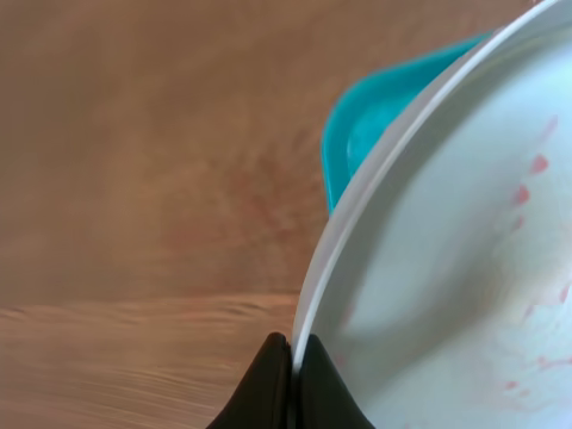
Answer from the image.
The picture puts the spot at 247,42 at a depth of 33.3 centimetres.
A string stretched from the spot at 215,409 to the spot at 95,87 would measure 37.0 centimetres.
The spot at 236,384 sits 32.7 centimetres from the camera.
The spot at 215,409 appears at a camera distance of 33.9 centimetres.
Along the camera's viewing axis, the spot at 95,87 is 44.6 centimetres out.
